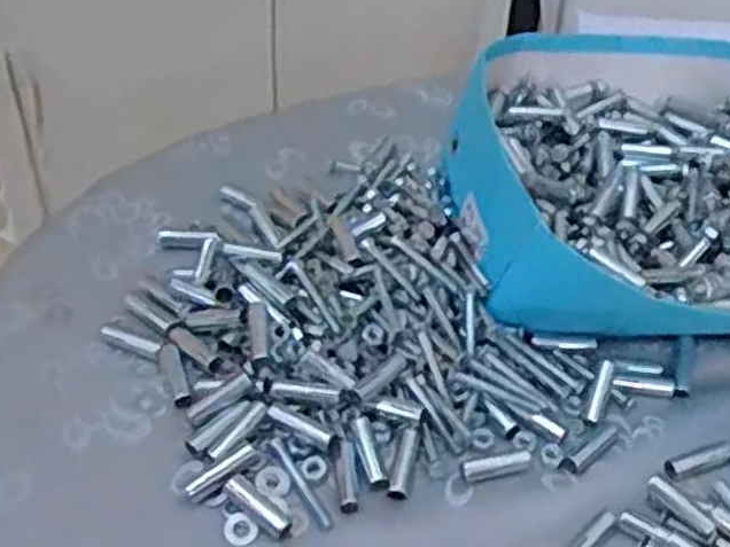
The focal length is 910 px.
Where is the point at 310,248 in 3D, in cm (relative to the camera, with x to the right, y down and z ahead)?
(-3.4, -1.6, 58.0)

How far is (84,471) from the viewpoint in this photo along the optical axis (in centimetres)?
49.6

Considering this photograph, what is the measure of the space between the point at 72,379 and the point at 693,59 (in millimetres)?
501

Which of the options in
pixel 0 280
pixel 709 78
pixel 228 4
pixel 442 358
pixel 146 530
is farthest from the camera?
pixel 228 4

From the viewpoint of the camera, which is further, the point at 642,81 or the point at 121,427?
the point at 642,81

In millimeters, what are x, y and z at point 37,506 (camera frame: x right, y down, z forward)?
(-167, 120, 483)

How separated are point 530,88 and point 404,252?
0.184m

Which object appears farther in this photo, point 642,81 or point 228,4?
point 228,4

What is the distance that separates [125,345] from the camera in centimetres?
54.2

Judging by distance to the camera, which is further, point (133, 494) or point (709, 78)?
point (709, 78)

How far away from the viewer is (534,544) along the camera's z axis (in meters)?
0.463

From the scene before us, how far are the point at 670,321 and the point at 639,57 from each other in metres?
0.247

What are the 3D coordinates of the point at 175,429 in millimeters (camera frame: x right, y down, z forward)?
(-102, 84, 503)

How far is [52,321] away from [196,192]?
140 mm

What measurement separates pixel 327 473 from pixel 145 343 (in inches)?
5.44

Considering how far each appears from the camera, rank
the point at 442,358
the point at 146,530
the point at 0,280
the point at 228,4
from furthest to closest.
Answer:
the point at 228,4 > the point at 0,280 > the point at 442,358 > the point at 146,530

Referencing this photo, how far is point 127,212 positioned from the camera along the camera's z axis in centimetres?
62.1

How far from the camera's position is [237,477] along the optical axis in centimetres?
47.3

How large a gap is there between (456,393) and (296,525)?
11.6cm

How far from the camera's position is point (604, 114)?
2.249ft

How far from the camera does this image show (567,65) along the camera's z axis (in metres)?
0.679

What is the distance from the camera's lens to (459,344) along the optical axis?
21.10 inches

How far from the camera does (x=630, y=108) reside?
686 mm
